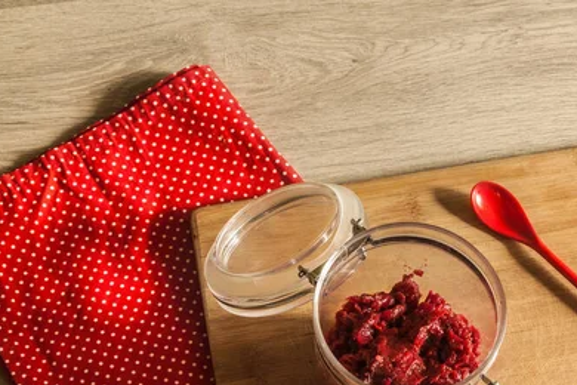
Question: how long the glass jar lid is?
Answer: About 0.101 meters

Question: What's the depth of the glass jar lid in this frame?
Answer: About 0.760 meters

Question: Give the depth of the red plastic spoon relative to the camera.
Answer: About 0.814 meters

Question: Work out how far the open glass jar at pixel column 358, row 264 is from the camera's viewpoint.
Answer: About 0.746 meters

